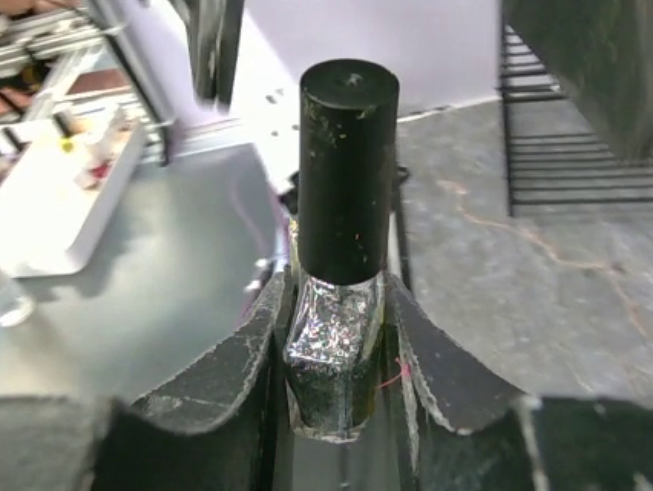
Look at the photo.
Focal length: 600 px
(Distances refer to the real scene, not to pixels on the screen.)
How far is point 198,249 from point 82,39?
About 67.0 cm.
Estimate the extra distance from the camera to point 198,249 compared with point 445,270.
About 10.8 cm.
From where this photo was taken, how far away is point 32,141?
About 83.4 cm.
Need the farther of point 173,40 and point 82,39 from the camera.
Point 82,39.
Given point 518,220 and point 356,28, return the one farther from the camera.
Point 356,28.
